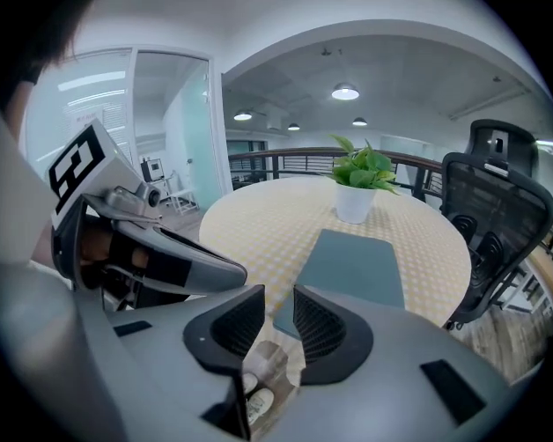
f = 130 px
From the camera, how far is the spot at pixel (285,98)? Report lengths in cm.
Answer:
roughly 334.0 centimeters
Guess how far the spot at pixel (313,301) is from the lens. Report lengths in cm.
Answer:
roughly 7.8 centimeters
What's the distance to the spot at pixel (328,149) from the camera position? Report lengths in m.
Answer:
roughly 1.015 meters
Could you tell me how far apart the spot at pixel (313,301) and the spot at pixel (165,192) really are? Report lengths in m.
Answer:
roughly 4.377 meters
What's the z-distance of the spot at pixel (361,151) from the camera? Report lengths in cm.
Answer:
roughly 23.3 centimeters
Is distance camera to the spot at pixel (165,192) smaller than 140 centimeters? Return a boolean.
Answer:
false
